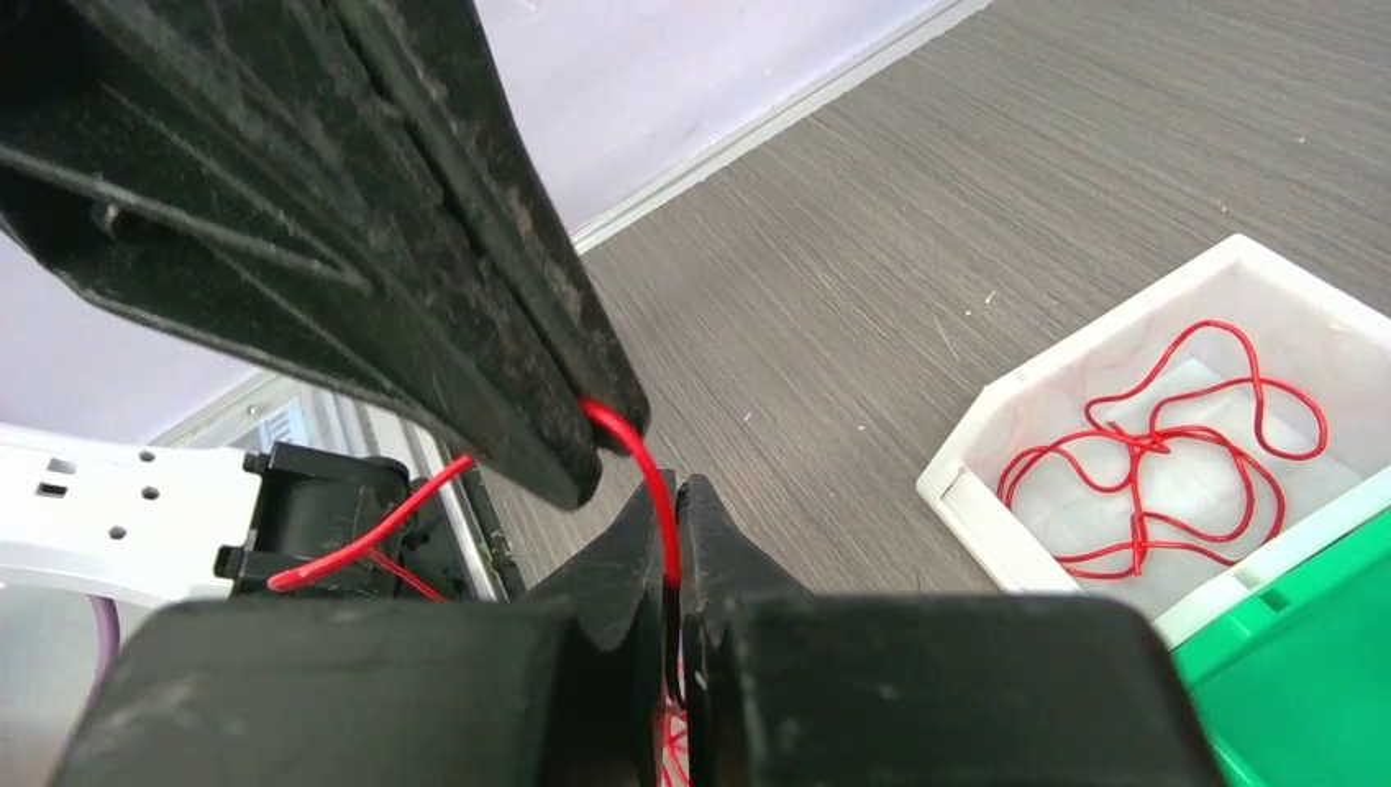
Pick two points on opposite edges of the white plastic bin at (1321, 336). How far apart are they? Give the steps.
Actual span ~ 12.4 cm
Edge pixels: (1098, 320), (1268, 581)
Span in the image = sqrt((1268 - 1098)**2 + (581 - 320)**2) = 311 px
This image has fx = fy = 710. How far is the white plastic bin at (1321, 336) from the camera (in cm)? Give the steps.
Depth = focal length * actual span / span in the image = 710 * 12.4 / 311 = 28.3 cm
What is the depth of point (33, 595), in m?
0.537
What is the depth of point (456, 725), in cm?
3.1
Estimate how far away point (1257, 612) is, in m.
0.240
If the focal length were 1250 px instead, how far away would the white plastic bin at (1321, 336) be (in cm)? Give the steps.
Depth = focal length * actual span / span in the image = 1250 * 12.4 / 311 = 49.8 cm
